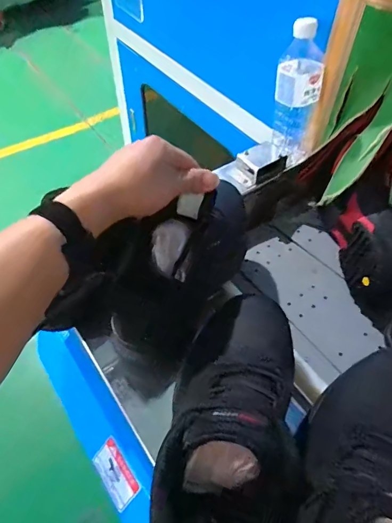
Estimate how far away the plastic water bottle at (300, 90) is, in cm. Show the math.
Edge pixels: (305, 17), (290, 164)
Physical span ≈ 23.8 cm
Span in the image = √((305 − 290)² + (164 − 17)²) = 148 px
Focal length ≈ 380 px
Distance from the camera = focal length × physical span / span in the image = 380 × 23.8 / 148 = 61.1 cm
